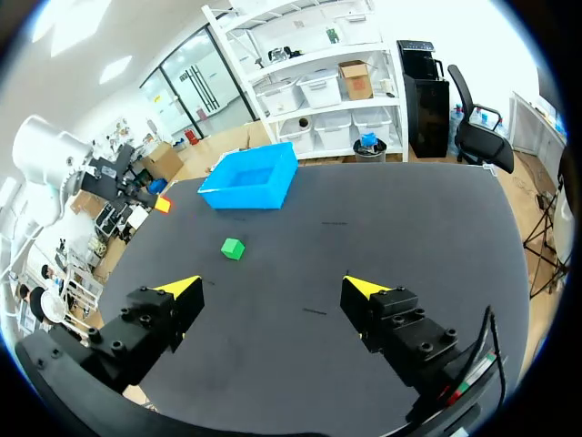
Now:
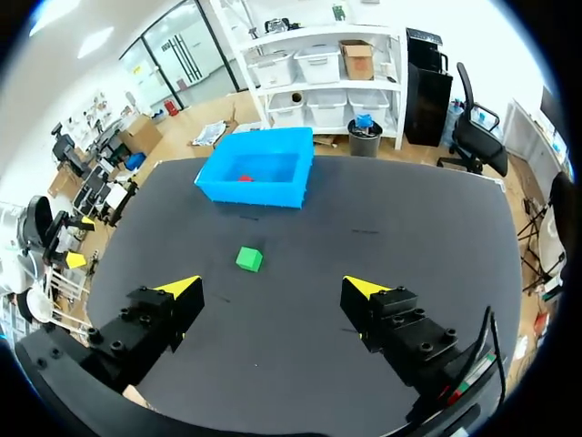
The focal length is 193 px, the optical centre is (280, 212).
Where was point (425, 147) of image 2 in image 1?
[433, 159]
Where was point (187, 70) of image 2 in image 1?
[205, 100]
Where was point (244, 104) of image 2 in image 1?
[259, 132]
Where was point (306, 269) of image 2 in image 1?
[278, 256]
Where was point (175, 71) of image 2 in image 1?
[194, 101]
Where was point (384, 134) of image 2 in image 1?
[389, 150]
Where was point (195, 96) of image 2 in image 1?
[214, 125]
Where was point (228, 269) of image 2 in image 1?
[218, 259]
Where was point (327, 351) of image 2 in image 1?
[290, 329]
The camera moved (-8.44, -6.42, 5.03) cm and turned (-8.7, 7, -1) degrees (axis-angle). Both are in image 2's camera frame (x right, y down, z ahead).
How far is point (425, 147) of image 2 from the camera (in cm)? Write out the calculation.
In image 1: (433, 159)
Lens distortion: too large to triangulate
Depth ≈ 125.1 cm
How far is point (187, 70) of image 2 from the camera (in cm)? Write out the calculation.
In image 1: (205, 100)
Lens distortion: too large to triangulate
Depth ≈ 264.7 cm
